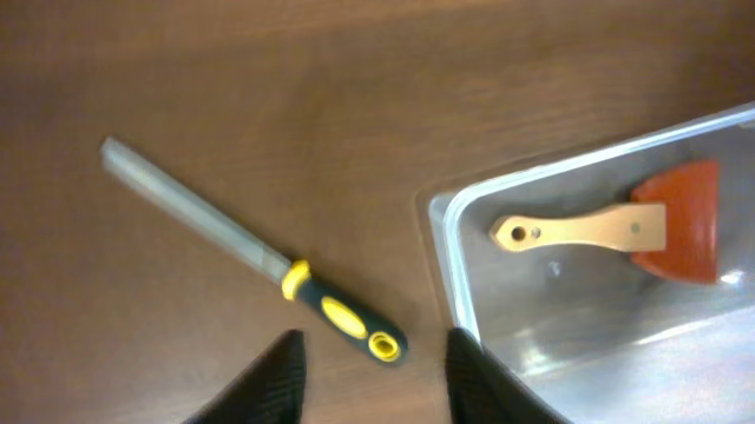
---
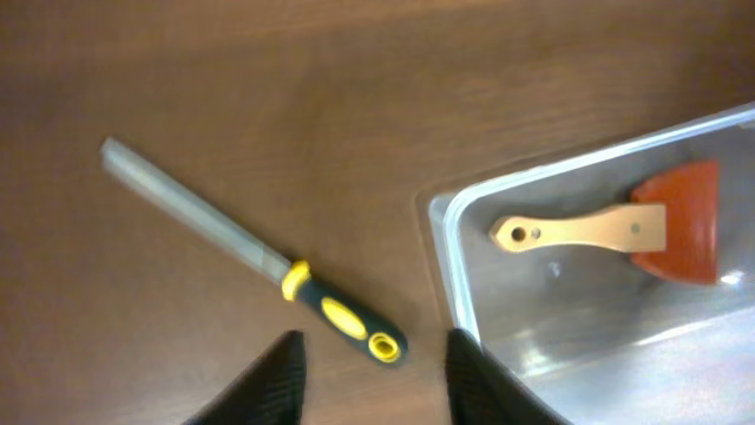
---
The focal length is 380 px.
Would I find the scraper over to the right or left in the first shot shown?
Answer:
right
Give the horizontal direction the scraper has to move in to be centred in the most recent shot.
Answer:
left
